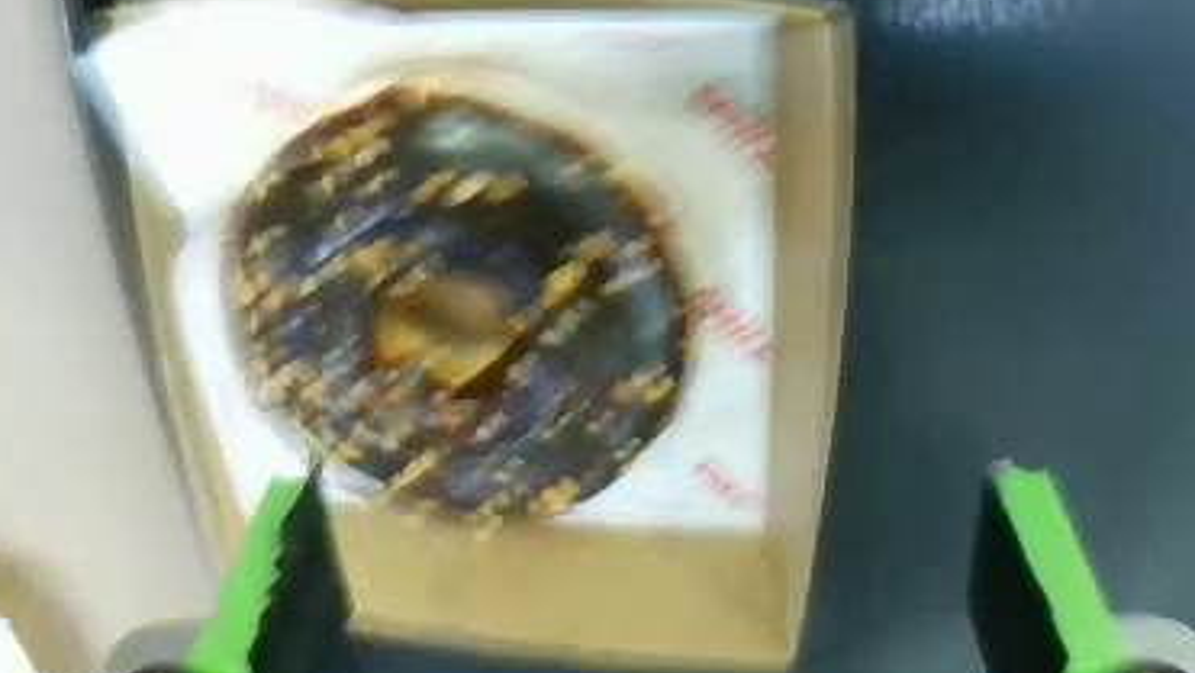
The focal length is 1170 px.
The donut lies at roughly 20.9 cm from the camera.
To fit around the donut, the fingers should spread 8.9 cm.
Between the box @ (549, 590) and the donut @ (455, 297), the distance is 8.3 cm.
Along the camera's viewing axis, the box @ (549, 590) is 25.0 cm out.
